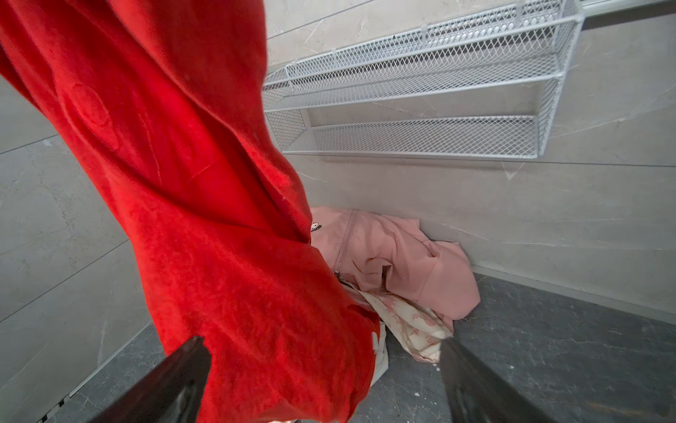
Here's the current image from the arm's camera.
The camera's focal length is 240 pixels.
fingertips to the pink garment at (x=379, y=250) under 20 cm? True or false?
False.

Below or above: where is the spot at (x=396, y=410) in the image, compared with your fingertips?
Below.

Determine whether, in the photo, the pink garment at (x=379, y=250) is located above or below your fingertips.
Above.

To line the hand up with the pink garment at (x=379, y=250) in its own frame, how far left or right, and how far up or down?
Right: 11.9 cm; down: 20.1 cm.

